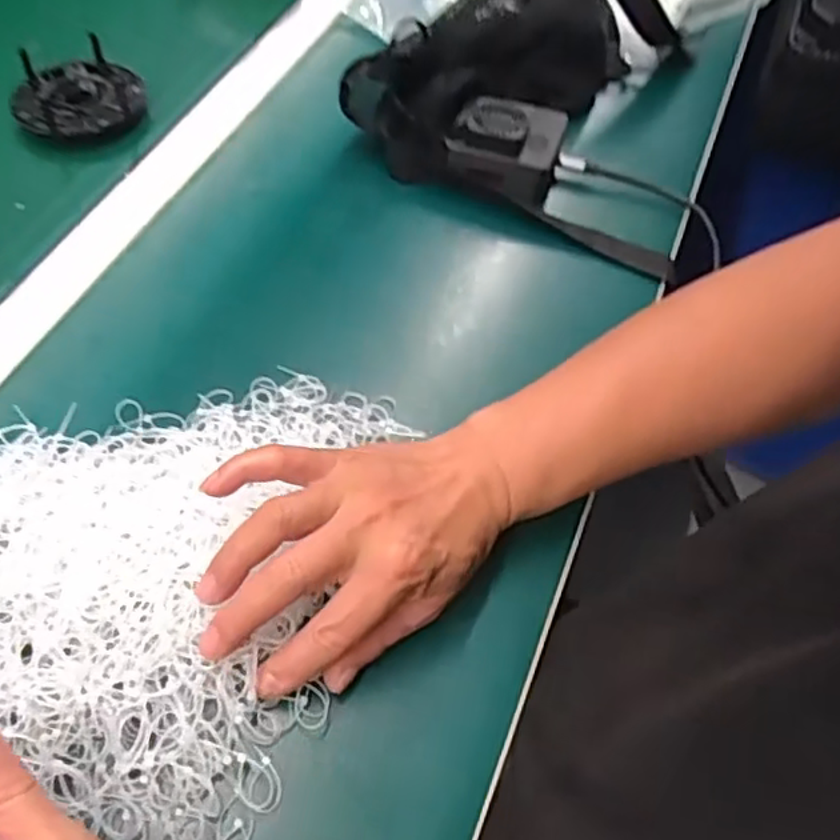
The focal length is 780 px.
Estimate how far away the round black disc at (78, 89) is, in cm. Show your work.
Edge pixels: (10, 97), (147, 97)
Physical size ≈ 10.7 cm
Size in pixels = 147 - 10 = 137 px
Distance = focal length * physical size / size in pixels = 780 * 10.7 / 137 = 60.9 cm
